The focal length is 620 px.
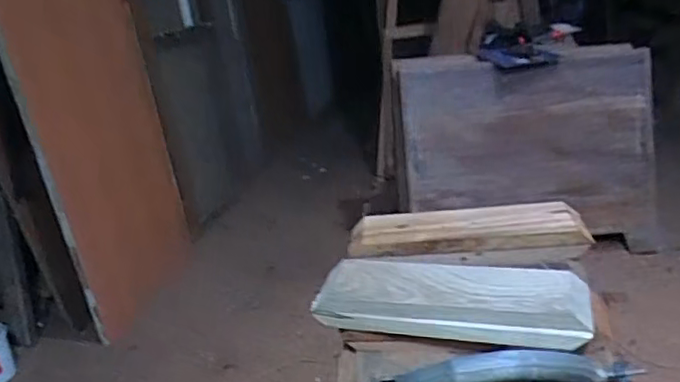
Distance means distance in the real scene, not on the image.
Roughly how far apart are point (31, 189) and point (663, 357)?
244.5cm

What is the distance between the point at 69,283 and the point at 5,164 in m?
0.557

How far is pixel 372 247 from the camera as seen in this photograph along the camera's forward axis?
1.052 m

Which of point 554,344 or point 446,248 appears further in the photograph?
point 446,248

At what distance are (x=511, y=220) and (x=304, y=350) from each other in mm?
1530

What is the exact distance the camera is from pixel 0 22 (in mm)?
2425

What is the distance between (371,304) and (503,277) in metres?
0.203

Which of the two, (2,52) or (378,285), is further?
(2,52)

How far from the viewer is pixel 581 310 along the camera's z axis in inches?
33.42

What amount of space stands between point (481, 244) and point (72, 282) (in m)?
2.150

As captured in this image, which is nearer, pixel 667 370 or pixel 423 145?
pixel 667 370

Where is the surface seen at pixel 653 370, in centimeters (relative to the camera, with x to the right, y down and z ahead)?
(102.2, 58.5, 200.9)

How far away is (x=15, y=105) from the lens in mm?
2429

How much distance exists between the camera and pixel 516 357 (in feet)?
1.925

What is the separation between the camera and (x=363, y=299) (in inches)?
36.19

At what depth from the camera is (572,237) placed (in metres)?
1.009

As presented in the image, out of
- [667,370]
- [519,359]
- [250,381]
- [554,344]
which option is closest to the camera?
[519,359]

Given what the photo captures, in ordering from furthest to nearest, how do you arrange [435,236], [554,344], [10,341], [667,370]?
[10,341] → [667,370] → [435,236] → [554,344]

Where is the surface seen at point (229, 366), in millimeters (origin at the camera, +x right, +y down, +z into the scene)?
(-425, 675, 2369)

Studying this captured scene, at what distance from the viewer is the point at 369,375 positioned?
91.4cm

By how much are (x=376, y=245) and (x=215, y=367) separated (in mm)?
1538

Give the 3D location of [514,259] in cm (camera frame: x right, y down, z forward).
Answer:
(28.5, 11.2, 100.8)

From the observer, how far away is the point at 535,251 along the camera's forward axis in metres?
1.011
